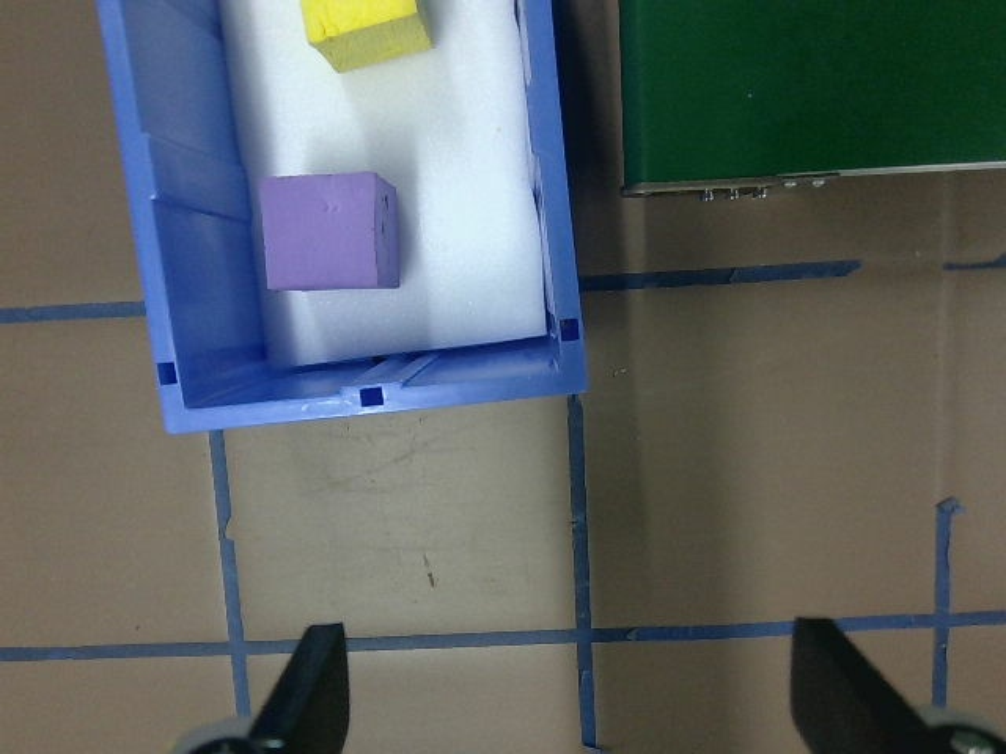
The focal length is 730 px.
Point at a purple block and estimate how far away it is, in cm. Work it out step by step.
Location: (330, 226)
Edges: (264, 234), (396, 229)
Size in the image = sqrt((396 - 264)^2 + (234 - 229)^2) = 132 px
True size: about 7.2 cm
Depth = focal length * true size / size in the image = 730 * 7.2 / 132 = 39.8 cm
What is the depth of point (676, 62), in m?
0.383
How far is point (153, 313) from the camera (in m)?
0.342
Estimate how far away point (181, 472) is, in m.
0.497
